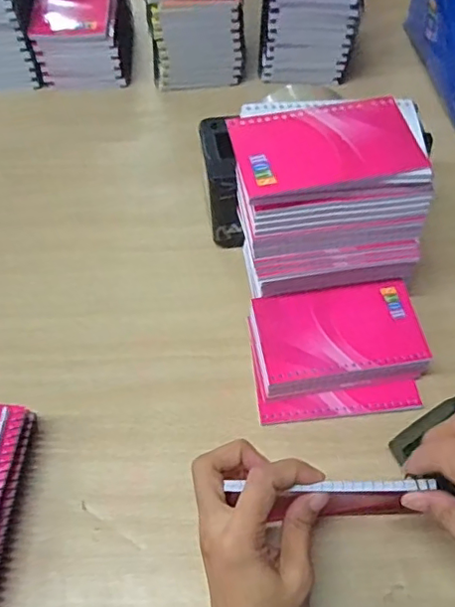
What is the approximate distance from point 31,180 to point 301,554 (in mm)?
478

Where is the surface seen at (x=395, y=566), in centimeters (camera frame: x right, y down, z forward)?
(11.9, 18.6, 37.8)

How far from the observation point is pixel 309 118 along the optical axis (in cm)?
42.1

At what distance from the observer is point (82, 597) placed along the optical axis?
0.374 metres

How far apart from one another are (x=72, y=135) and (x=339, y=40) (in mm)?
316

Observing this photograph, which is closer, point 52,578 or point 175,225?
point 52,578

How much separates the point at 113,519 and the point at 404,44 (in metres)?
0.655

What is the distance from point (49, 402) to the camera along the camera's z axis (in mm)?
456

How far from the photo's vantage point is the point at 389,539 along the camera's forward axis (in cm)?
38.7

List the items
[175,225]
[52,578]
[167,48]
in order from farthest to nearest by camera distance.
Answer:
[167,48], [175,225], [52,578]

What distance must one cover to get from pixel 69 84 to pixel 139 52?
9.9 cm

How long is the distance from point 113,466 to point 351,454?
7.27 inches

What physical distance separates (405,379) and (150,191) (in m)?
0.321

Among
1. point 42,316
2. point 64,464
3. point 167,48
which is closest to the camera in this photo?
point 64,464

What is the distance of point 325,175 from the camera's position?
0.385 m

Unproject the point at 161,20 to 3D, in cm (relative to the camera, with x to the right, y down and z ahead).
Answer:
(-6.8, -29.5, 60.4)

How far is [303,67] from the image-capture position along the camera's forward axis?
2.157 feet

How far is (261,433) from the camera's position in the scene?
0.432 metres

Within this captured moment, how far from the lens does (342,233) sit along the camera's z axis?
0.419 m

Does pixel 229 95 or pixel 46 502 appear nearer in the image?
pixel 46 502

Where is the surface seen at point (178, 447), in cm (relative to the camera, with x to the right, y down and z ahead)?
(-3.9, 11.4, 43.4)

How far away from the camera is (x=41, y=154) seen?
63.7 cm

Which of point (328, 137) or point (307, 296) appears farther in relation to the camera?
point (307, 296)
